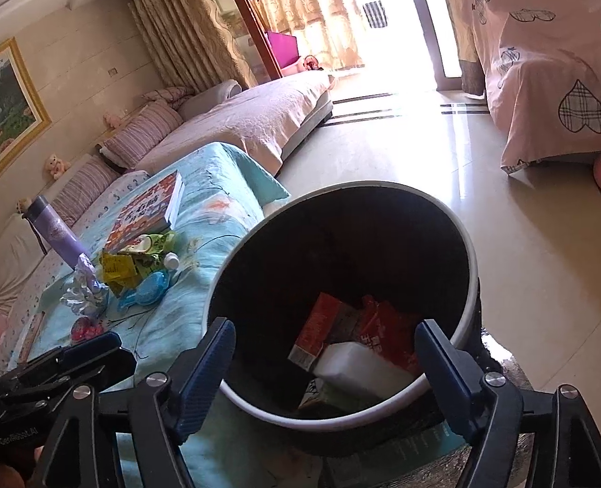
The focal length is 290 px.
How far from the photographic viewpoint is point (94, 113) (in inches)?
77.01

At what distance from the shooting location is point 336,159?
143.8 centimetres

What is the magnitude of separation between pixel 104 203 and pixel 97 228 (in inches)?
41.92

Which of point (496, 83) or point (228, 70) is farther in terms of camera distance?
point (228, 70)

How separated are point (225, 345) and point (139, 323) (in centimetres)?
24.4

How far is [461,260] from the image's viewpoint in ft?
0.532

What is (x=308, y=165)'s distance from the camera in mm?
1494

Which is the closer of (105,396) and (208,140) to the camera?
(105,396)

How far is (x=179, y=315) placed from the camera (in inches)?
9.80

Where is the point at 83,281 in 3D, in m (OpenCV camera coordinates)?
(-0.312, 0.052, 0.320)

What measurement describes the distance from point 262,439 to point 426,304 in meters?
0.183

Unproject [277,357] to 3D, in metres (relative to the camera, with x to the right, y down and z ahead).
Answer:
(-0.023, 0.106, 0.254)

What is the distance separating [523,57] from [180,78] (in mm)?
2866

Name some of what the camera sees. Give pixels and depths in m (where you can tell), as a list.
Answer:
- sofa [242,122]: 1.293 m
- yellow wrapper [117,268]: 0.322 m
- light blue floral cloth [219,210]: 0.387 m
- purple bottle [56,233]
- colourful book [149,210]: 0.451 m
- round white-rimmed trash bin [470,252]: 0.147 m

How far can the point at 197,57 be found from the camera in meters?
2.110

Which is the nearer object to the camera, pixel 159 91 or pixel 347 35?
pixel 159 91

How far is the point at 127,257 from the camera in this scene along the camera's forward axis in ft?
1.083

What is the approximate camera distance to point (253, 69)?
7.530 ft
